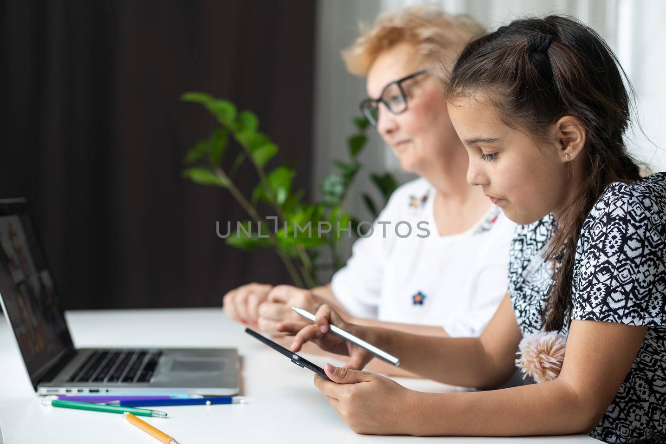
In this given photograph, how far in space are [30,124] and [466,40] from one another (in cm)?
137

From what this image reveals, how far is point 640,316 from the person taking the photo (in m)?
0.77

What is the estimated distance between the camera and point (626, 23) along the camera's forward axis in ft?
7.63

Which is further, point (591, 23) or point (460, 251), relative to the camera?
point (591, 23)

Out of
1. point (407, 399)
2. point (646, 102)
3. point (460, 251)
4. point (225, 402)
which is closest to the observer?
point (407, 399)

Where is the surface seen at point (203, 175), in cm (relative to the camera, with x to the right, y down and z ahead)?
(-39, -14, 208)

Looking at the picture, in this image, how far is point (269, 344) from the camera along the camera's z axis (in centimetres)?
91

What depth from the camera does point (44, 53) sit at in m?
2.14

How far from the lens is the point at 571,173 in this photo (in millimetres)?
894

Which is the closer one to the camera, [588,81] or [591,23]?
[588,81]

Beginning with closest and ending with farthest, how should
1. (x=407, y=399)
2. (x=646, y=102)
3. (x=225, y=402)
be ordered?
(x=407, y=399) < (x=225, y=402) < (x=646, y=102)

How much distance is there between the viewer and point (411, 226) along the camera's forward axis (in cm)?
162

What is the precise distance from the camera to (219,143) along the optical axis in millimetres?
2092

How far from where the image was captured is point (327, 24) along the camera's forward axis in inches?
102

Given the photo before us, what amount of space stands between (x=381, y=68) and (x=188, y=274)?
1142mm

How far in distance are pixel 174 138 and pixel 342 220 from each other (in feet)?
2.36

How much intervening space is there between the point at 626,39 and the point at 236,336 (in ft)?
5.61

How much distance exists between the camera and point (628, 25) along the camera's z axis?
232 centimetres

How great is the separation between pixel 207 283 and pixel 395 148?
1082 millimetres

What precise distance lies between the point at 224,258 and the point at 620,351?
1.81 meters

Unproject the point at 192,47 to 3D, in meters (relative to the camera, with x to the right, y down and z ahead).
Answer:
(-0.48, -0.60, 2.36)

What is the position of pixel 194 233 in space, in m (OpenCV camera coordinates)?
(-0.48, 0.04, 2.39)

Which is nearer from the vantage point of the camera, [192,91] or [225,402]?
[225,402]
